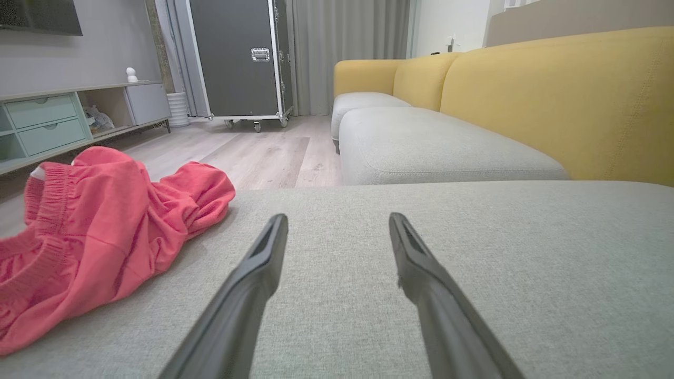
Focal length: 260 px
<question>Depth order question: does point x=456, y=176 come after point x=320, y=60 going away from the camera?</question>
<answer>no</answer>
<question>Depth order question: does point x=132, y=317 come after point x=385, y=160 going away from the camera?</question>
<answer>no</answer>
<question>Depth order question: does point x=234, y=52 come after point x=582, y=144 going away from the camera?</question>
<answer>yes</answer>
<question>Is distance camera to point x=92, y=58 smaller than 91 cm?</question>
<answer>no</answer>
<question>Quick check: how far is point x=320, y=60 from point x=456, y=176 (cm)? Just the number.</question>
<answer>325.2</answer>
